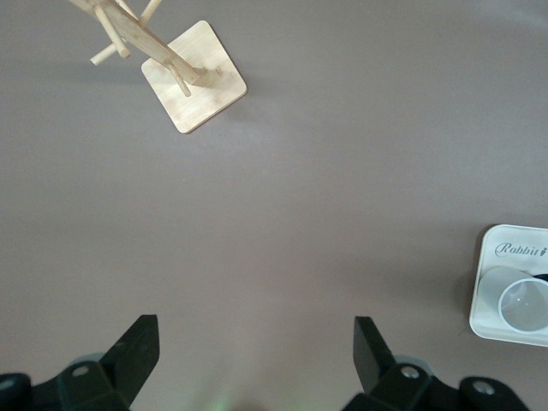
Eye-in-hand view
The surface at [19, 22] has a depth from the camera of 26.9 inches.
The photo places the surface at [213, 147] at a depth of 26.1 inches.
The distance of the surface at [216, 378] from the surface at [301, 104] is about 23.6 inches.
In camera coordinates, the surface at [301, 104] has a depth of 24.9 inches.
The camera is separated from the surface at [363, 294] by 25.9 inches.
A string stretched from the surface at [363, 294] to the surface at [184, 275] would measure 14.6 inches.
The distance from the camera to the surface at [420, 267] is 25.1 inches.
